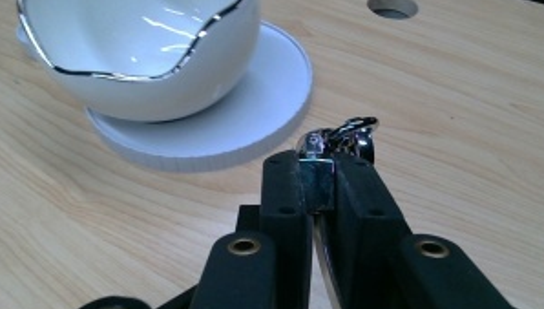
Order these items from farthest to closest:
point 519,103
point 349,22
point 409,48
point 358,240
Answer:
1. point 349,22
2. point 409,48
3. point 519,103
4. point 358,240

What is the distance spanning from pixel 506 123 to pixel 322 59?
150 millimetres

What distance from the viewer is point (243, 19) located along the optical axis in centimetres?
22.4

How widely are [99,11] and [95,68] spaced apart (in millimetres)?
41

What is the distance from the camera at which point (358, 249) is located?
77mm

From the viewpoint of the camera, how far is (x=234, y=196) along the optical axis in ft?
0.804

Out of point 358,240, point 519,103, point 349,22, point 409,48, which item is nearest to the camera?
point 358,240

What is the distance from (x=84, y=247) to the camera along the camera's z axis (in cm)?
22.4

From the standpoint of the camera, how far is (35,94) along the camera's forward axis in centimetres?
30.9

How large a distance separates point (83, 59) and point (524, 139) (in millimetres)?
311

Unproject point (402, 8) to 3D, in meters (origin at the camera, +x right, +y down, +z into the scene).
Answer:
(0.135, -0.150, 0.410)

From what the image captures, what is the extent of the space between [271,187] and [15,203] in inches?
8.65

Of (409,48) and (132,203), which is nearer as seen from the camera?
(132,203)

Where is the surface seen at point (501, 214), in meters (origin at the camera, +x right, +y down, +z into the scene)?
(0.139, 0.037, 0.235)

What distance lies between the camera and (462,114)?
0.293 metres

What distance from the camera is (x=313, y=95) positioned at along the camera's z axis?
0.306 meters

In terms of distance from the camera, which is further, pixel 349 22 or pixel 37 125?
pixel 349 22

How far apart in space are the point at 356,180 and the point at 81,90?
182mm

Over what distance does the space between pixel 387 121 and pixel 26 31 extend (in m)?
0.231

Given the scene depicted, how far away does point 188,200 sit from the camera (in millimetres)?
244

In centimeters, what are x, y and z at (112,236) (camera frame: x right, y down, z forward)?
(-9.1, 4.7, 22.8)

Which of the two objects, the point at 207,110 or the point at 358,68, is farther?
the point at 358,68

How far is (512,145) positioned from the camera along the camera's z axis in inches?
10.71
